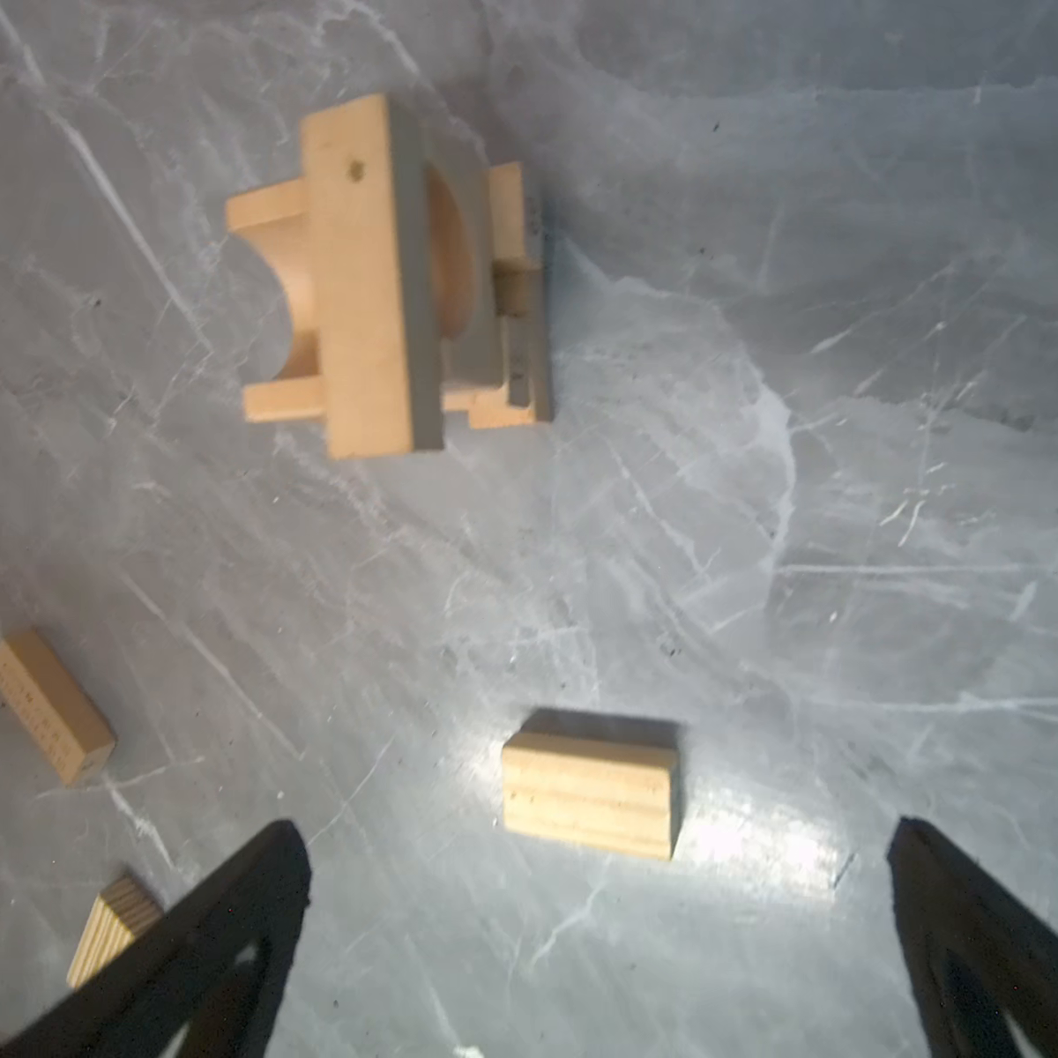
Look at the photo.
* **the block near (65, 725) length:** 77 mm
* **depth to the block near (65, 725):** 285 mm
